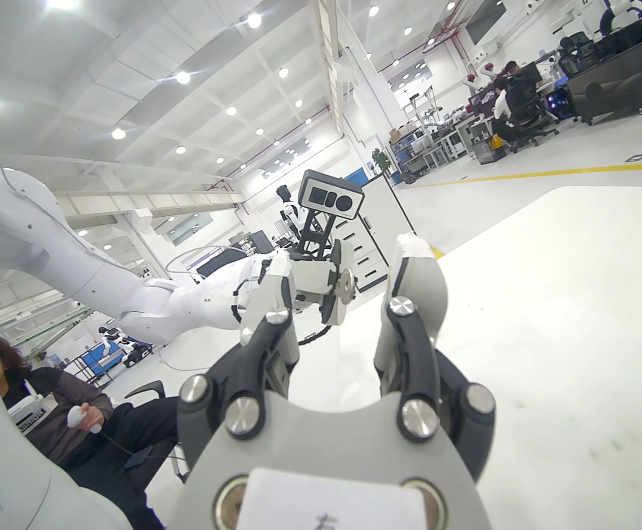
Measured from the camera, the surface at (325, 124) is 659.8 centimetres away.
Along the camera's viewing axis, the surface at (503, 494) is 15.3 centimetres out.
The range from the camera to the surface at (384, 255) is 226.6 centimetres.
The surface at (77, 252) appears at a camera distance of 39.1 centimetres.
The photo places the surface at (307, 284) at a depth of 26.1 centimetres.
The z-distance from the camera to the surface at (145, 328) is 42.9 centimetres.
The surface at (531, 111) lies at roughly 345.3 centimetres from the camera.
